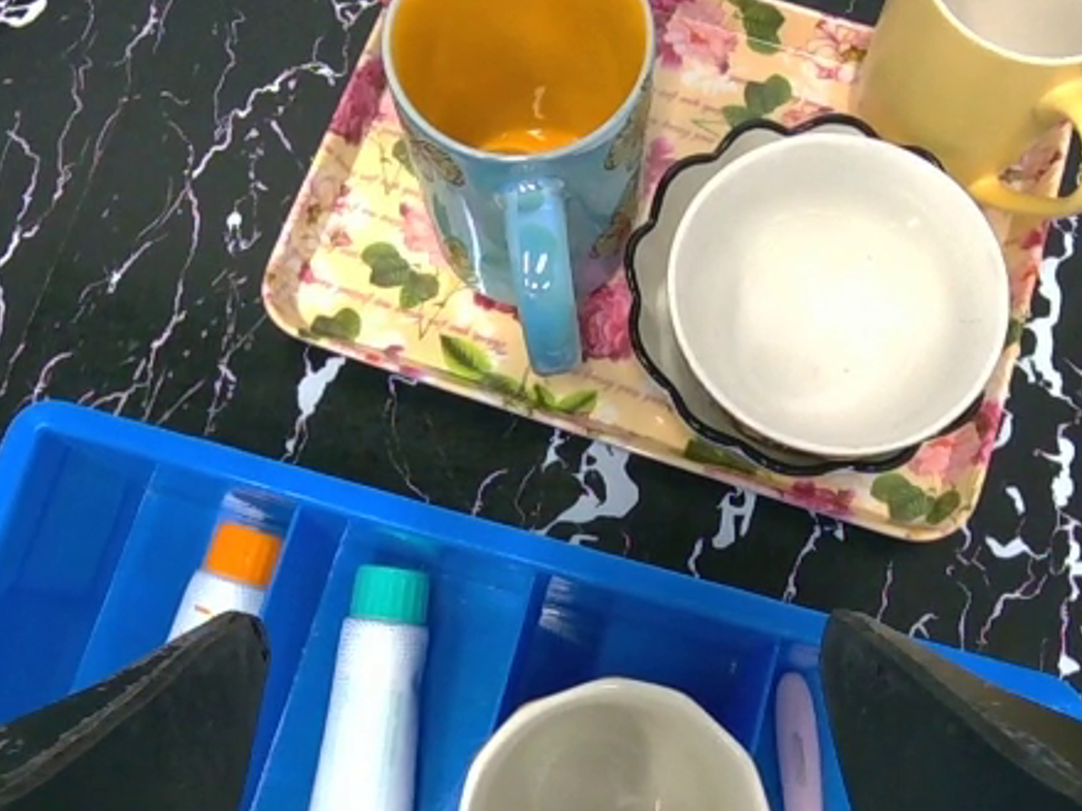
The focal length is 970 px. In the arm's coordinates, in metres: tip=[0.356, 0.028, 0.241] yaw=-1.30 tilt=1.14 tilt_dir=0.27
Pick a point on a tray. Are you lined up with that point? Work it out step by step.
Tray: pixel (85, 541)
Spot straight below the gripper: (552, 697)
Offset right in the picture ~ -0.169 m
Offset up in the picture ~ 0.063 m
Picture right, in the arm's axes = (cos(yaw), sin(yaw)) = (cos(-1.30), sin(-1.30)) = (0.267, -0.964)
Picture up, in the arm's axes = (-sin(yaw), cos(yaw)) = (0.964, 0.267)
Move = offset right * picture right + offset up * picture up = -0.169 * (0.267, -0.964) + 0.063 * (0.964, 0.267) = (0.016, 0.180) m
Target = tip + move = (0.356, 0.028) + (0.016, 0.180) = (0.372, 0.208) m
Distance to move = sqrt(0.016**2 + 0.180**2) = 0.181 m
Lined up (within 0.02 m)? 0.181 >= 0.02, so no
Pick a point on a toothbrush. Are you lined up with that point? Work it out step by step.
Toothbrush: pixel (797, 713)
Spot straight below the gripper: (552, 697)
Offset right in the picture ~ 0.089 m
Offset up in the picture ~ 0.001 m
Picture right, in the arm's axes = (cos(yaw), sin(yaw)) = (cos(-1.30), sin(-1.30)) = (0.267, -0.964)
Picture up, in the arm's axes = (-sin(yaw), cos(yaw)) = (0.964, 0.267)
Move = offset right * picture right + offset up * picture up = 0.089 * (0.267, -0.964) + 0.001 * (0.964, 0.267) = (0.025, -0.086) m
Target = tip + move = (0.356, 0.028) + (0.025, -0.086) = (0.381, -0.058) m
Distance to move = sqrt(0.025**2 + (-0.086)**2) = 0.090 m
Lined up (within 0.02 m)? 0.090 >= 0.02, so no
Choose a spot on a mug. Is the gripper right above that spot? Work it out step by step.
Mug: pixel (516, 35)
Spot straight below the gripper: (552, 697)
Offset right in the picture ~ -0.012 m
Offset up in the picture ~ 0.231 m
Picture right, in the arm's axes = (cos(yaw), sin(yaw)) = (cos(-1.30), sin(-1.30)) = (0.267, -0.964)
Picture up, in the arm's axes = (-sin(yaw), cos(yaw)) = (0.964, 0.267)
Move = offset right * picture right + offset up * picture up = -0.012 * (0.267, -0.964) + 0.231 * (0.964, 0.267) = (0.219, 0.073) m
Target = tip + move = (0.356, 0.028) + (0.219, 0.073) = (0.575, 0.101) m
Distance to move = sqrt(0.219**2 + 0.073**2) = 0.231 m
Lined up (within 0.02 m)? 0.231 >= 0.02, so no
